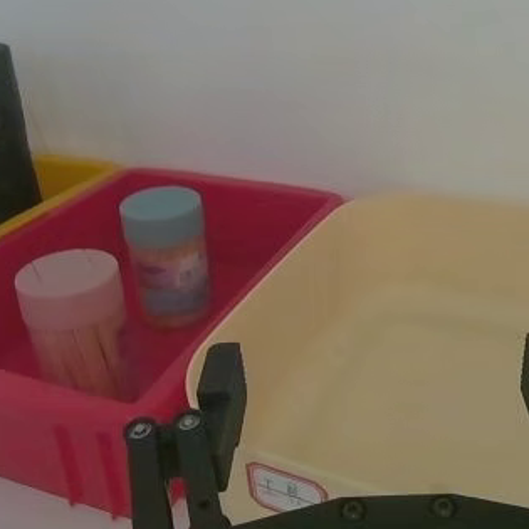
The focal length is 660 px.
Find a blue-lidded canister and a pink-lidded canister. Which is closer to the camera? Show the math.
Blue-lidded canister: pixel (162, 217), depth ≈ 38.8 cm
Pink-lidded canister: pixel (73, 309), depth ≈ 31.3 cm
Depths: 31.3 < 38.8
Answer: pink-lidded canister
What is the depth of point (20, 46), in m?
0.499
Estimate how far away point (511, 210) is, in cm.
41.2
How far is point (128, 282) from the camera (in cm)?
45.8
